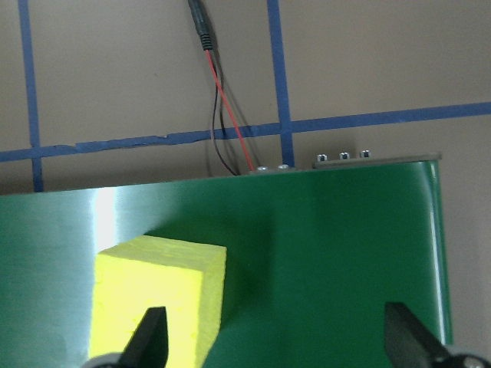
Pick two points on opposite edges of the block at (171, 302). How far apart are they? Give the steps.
Physical size ≈ 8.1 cm
Edge pixels: (93, 295), (222, 308)
Size in pixels = √((222 - 93)² + (308 - 295)²) = 130 px
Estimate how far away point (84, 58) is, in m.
0.330
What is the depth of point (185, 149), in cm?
31.7
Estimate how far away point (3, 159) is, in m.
0.342
